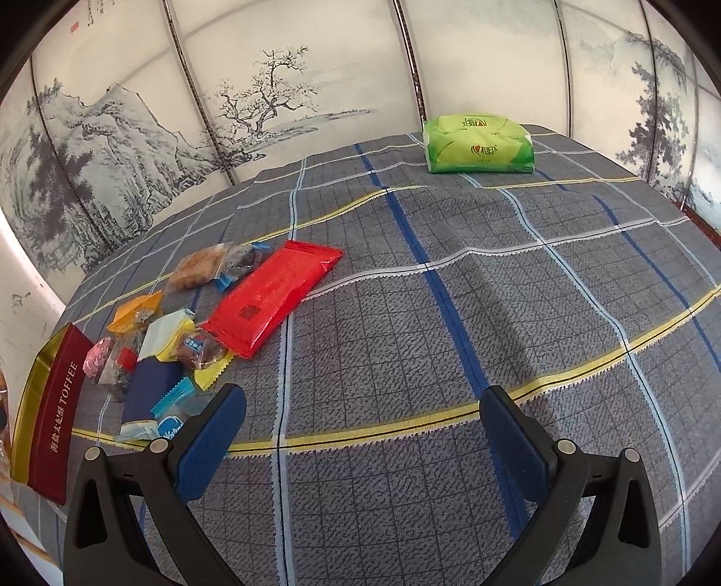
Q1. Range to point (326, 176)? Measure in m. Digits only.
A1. 0.37

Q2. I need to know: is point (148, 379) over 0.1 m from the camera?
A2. yes

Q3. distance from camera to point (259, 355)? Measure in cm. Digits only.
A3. 17

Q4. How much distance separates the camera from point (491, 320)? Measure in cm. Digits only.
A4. 15

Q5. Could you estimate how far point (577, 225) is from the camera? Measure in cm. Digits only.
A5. 19

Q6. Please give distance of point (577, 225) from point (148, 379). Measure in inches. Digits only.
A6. 15

